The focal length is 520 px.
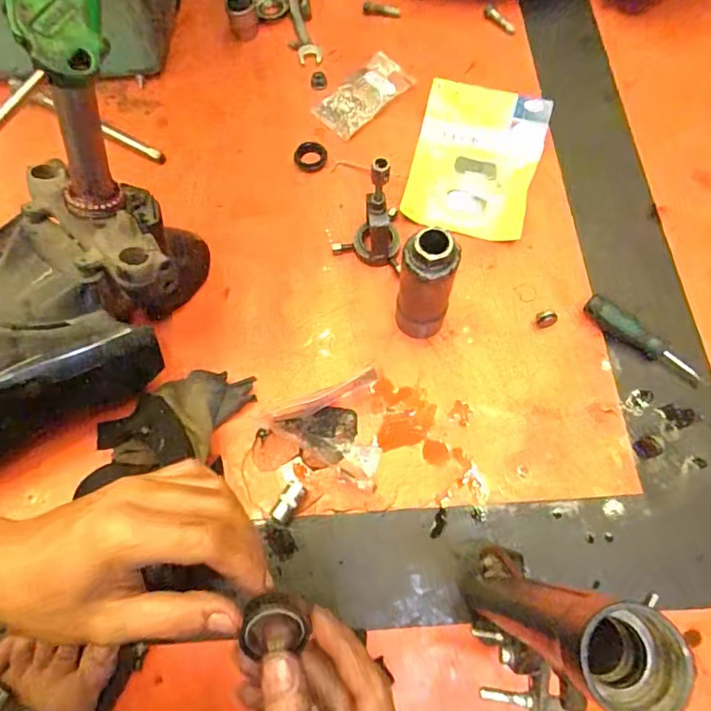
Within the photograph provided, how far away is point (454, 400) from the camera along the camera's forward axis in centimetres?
54.3

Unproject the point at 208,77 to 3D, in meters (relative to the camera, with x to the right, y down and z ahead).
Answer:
(-0.209, -0.395, 0.733)

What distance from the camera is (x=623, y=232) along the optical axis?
0.653m

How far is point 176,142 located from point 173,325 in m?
0.270

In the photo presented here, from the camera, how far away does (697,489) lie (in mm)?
508

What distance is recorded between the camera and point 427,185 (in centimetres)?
64.2

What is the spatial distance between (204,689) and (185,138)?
2.083 ft

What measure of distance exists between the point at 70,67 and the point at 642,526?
23.60 inches

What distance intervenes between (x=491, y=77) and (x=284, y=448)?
61.3 centimetres

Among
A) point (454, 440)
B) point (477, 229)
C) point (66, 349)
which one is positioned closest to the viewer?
point (66, 349)

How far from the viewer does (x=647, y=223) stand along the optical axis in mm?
640

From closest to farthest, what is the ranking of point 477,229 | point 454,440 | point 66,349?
point 66,349 → point 454,440 → point 477,229

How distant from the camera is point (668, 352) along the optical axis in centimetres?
54.4

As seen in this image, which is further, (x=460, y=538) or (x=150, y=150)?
(x=150, y=150)

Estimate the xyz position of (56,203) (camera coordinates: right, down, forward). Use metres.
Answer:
(-0.288, -0.147, 0.496)

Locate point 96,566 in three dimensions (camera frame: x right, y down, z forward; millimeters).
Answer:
(-118, 96, 236)

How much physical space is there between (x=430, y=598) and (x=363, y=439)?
16.1 cm

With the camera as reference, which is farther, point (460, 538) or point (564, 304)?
point (564, 304)

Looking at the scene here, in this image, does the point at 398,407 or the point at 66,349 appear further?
the point at 398,407

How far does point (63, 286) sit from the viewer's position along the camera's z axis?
477 mm

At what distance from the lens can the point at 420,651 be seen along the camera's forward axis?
1.515ft

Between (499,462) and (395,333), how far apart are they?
0.578 feet

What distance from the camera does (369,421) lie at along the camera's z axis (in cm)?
54.1
